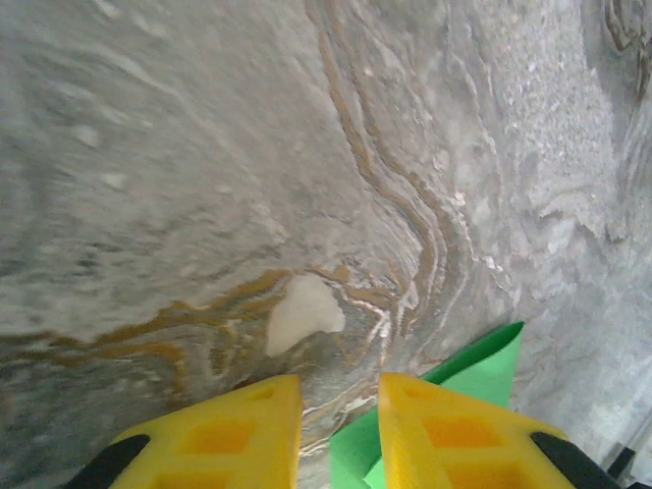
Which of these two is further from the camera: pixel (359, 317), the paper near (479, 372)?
Probably the paper near (479, 372).
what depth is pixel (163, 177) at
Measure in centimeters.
6.3 centimeters.
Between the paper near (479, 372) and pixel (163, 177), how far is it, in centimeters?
I'd say 12.7 centimeters.
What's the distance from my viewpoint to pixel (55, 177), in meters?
It's roughly 0.054 meters from the lens.
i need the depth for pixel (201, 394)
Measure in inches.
Looks like 3.1 inches.
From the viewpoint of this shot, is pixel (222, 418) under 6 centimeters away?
No.
